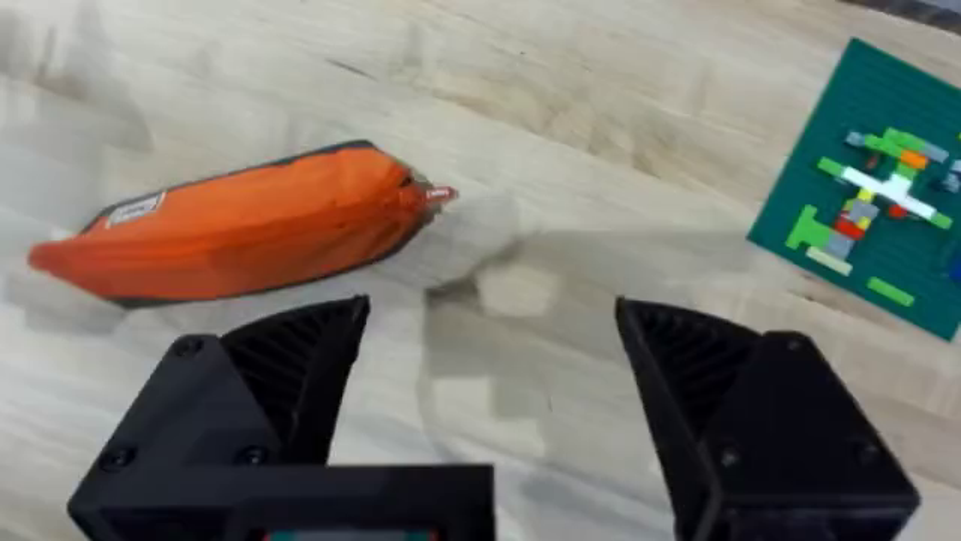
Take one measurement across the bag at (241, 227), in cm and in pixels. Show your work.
Actual span ≈ 8.1 cm
Edges: (228, 173), (258, 291)
Apparent span = √((258 - 228)² + (291 - 173)²) = 122 px
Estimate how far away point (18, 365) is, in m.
0.41
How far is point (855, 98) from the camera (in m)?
0.39
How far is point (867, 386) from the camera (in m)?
0.39
